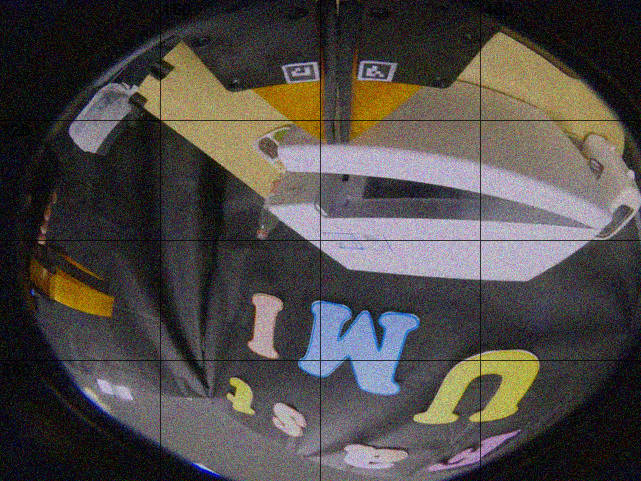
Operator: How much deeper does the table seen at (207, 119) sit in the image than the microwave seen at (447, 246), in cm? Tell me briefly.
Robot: Roughly 19.6 centimeters farther from the camera.
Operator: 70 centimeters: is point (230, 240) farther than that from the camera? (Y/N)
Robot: Y
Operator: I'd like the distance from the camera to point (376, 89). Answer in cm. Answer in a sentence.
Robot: I'd say 7.5 centimeters.
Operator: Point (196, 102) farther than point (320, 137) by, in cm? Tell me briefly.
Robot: 24.2 centimeters farther.
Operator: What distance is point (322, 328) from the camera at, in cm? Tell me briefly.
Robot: Approximately 66.2 centimeters.
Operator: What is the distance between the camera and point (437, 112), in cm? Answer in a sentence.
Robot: Point (437, 112) sits about 12.6 centimeters away.
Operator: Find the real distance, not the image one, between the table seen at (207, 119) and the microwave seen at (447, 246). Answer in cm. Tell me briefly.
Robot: Close to 64.6 centimeters.
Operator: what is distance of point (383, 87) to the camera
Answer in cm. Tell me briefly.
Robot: Looks like 7.1 centimeters.
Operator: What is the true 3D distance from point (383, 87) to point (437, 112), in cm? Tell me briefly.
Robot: About 9.4 centimeters, straight-line.
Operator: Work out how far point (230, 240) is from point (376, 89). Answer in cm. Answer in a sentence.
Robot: It's about 100.7 centimeters.
